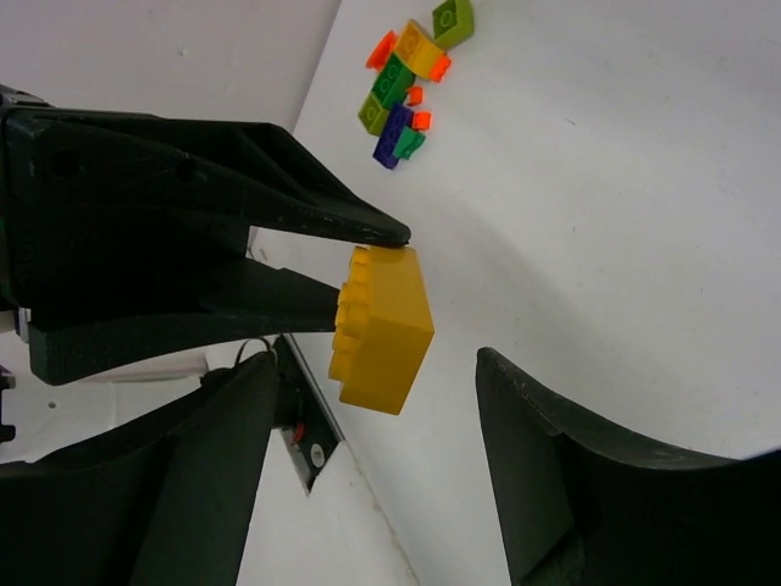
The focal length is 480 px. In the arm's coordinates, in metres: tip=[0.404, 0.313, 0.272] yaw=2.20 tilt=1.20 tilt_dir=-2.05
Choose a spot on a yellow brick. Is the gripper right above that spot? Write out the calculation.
Yellow brick: at (383, 336)
Going straight down, the gripper lands at: (376, 358)
Gap right in the picture ≈ 0.014 m
Gap up in the picture ≈ 0.006 m
Picture right, in the arm's axes = (cos(yaw), sin(yaw)) = (cos(2.20), sin(2.20)) = (-0.589, 0.808)
Picture up, in the arm's axes = (-sin(yaw), cos(yaw)) = (-0.808, -0.589)
Move = gap right * picture right + gap up * picture up = 0.014 * (-0.589, 0.808) + 0.006 * (-0.808, -0.589) = (-0.013, 0.008) m
Goal = tip + move = (0.404, 0.313) + (-0.013, 0.008) = (0.391, 0.321) m
Length of the move = sqrt((-0.013)^2 + 0.008^2) = 0.015 m
Lined up (within 0.02 m)? 0.015 < 0.02, so yes
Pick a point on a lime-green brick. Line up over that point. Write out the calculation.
Lime-green brick: at (454, 17)
Going straight down, the gripper lands at: (376, 358)
Gap right in the picture ≈ -0.143 m (measured parallel to the ground, though from here the point appears right of the landing spot)
Gap up in the picture ≈ 0.296 m
Picture right, in the arm's axes = (cos(yaw), sin(yaw)) = (cos(2.20), sin(2.20)) = (-0.589, 0.808)
Picture up, in the arm's axes = (-sin(yaw), cos(yaw)) = (-0.808, -0.589)
Move = gap right * picture right + gap up * picture up = -0.143 * (-0.589, 0.808) + 0.296 * (-0.808, -0.589) = (-0.155, -0.290) m
Goal = tip + move = (0.404, 0.313) + (-0.155, -0.290) = (0.249, 0.023) m
Length of the move = sqrt((-0.155)^2 + (-0.290)^2) = 0.329 m
Already lined up (within 0.02 m)? 0.329 >= 0.02, so no
